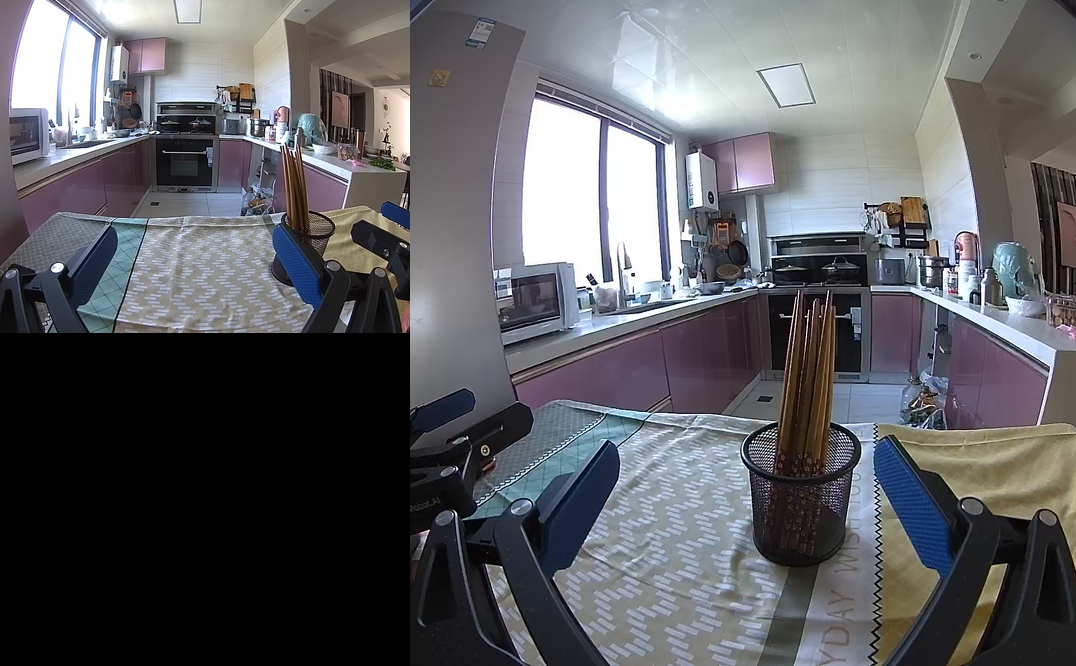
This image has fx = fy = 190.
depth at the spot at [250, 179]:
7.4 feet
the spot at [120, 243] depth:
1.1 feet
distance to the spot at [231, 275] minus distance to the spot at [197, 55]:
-8.1 feet
